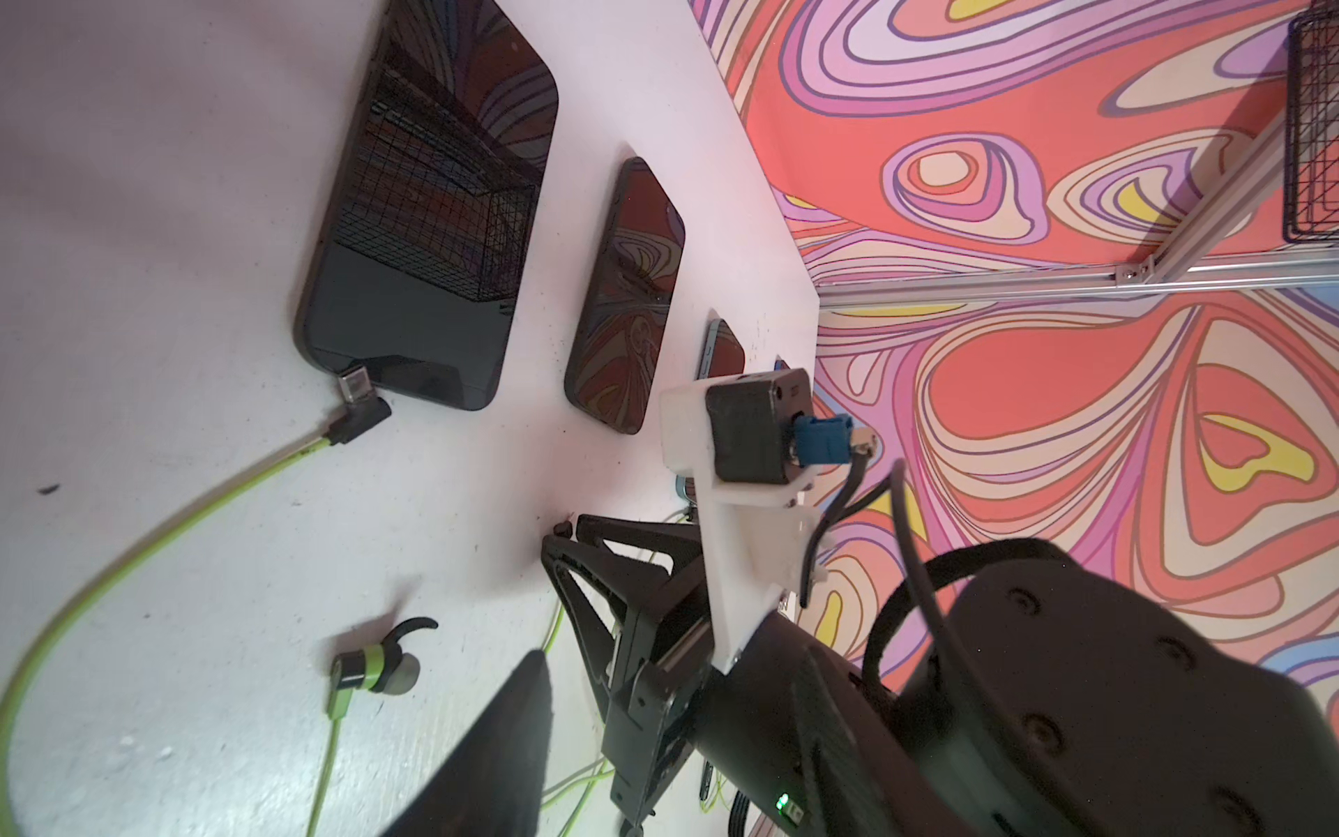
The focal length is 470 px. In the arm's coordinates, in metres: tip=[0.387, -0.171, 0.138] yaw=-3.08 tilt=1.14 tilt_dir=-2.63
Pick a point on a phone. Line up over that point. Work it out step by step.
Phone: at (406, 309)
Spot straight below the gripper: (334, 568)
Error right in the image ≈ 0.022 m
Error up in the image ≈ 0.079 m
Image right, in the arm's axes = (cos(yaw), sin(yaw)) = (cos(-3.08), sin(-3.08)) = (-0.998, -0.062)
Image up, in the arm's axes = (-sin(yaw), cos(yaw)) = (0.062, -0.998)
Move = error right · image right + error up · image up = 0.022 · (-0.998, -0.062) + 0.079 · (0.062, -0.998) = (-0.017, -0.080) m
Goal = tip + move = (0.387, -0.171) + (-0.017, -0.080) = (0.370, -0.251) m
Distance to move = √((-0.017)² + (-0.080)²) = 0.082 m
Lined up before the move (within 0.02 m)? 0.082 ≥ 0.02, so no
